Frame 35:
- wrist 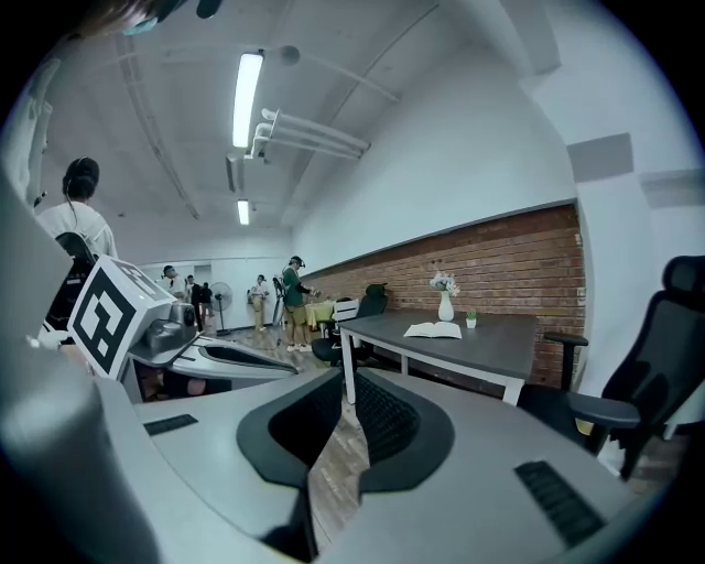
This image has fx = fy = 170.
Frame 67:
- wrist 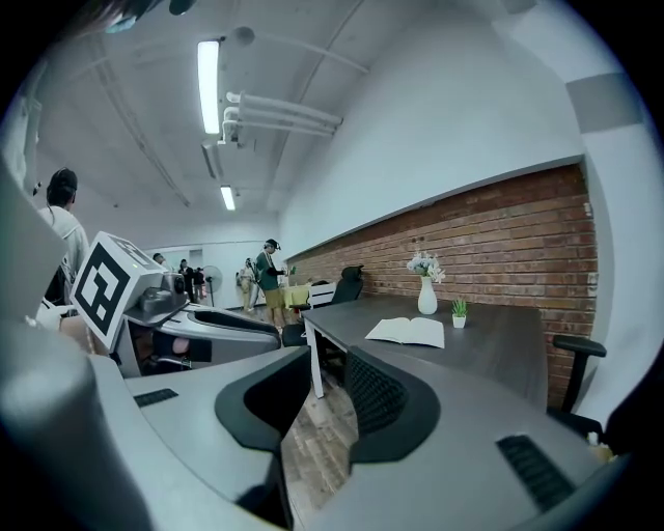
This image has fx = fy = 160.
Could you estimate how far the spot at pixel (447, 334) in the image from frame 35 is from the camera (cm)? 76 cm
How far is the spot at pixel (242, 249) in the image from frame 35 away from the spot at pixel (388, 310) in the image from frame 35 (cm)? 424 cm
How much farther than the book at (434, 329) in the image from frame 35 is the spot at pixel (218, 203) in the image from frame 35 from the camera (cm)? 215 cm
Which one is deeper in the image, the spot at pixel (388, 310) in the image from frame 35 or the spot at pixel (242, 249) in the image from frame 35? The spot at pixel (242, 249) in the image from frame 35
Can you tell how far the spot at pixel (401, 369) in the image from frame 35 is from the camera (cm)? 175 cm
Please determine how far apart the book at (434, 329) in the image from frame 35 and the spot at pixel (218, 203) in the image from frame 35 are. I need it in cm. 462 cm
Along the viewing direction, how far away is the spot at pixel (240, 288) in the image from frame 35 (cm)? 405 cm
